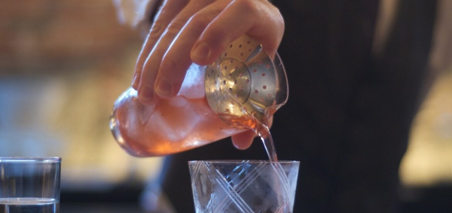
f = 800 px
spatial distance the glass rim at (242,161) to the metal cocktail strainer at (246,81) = 0.072 m
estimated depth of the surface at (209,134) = 0.693 m
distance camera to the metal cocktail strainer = 0.633 m
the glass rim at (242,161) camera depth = 0.594 m
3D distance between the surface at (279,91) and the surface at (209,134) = 0.087 m
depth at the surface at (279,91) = 0.638 m
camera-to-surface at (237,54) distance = 0.639 m
